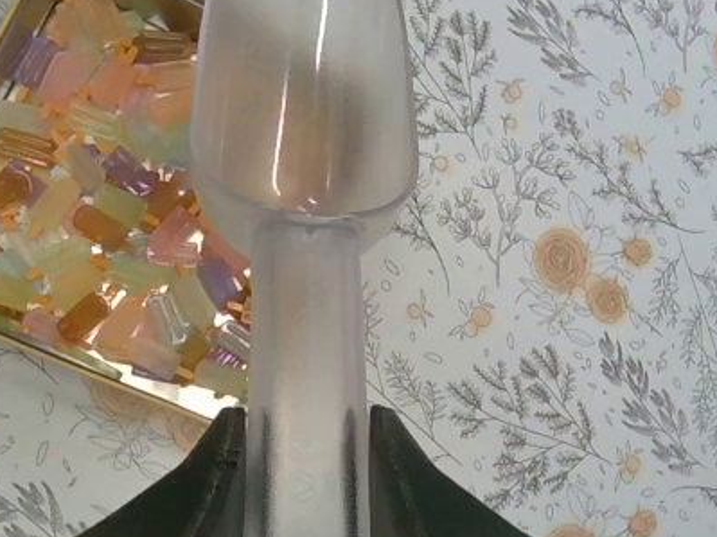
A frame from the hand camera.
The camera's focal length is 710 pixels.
Along the camera's viewing axis, the point at (119,121) is 36.4 cm out.
The z-distance from the camera to the point at (177,442) is 36.3 cm.
The camera is separated from the point at (87,40) by 36.3 cm.
Out of the point at (333,309) and the point at (635,162), the one further from the camera is the point at (635,162).
The point at (333,309) and the point at (635,162) are 38.7 cm apart.
